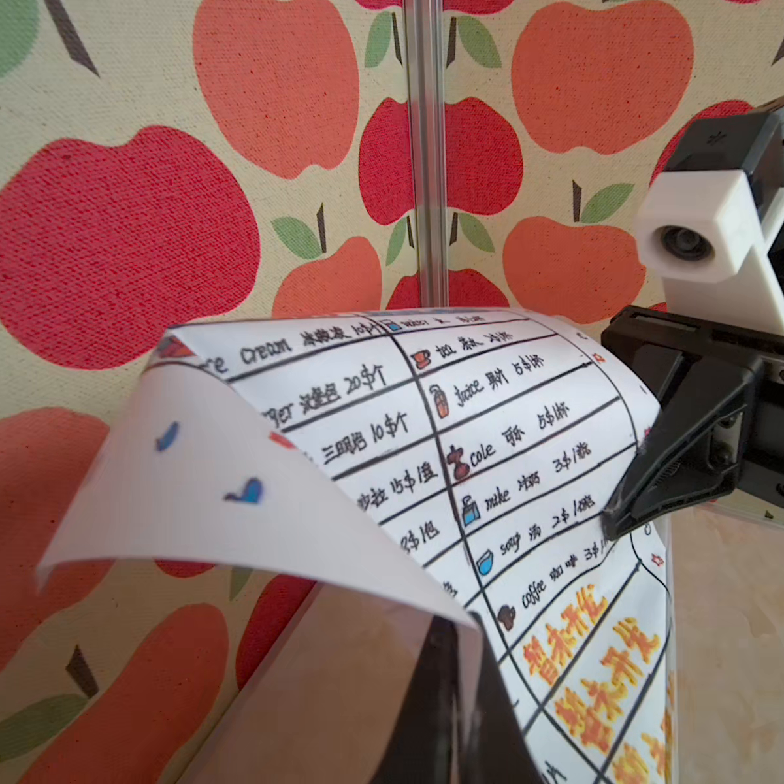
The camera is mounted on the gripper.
**Looking down the gripper's axis, how far ahead of the tips is the hand-drawn menu at pixel (472, 420)? Report lengths in millimetres. Reply in plain English.**
Around 48 mm forward.

**If I wanted my jaws lined up with the hand-drawn menu at pixel (472, 420), how far would I slide sideways? Report lengths in millimetres. Reply in plain English.**
Around 4 mm to the right.

**Check the wrist cam and decide if the hand goes up or down to aim at the hand-drawn menu at pixel (472, 420). Reply in plain English.**
Move the hand up.

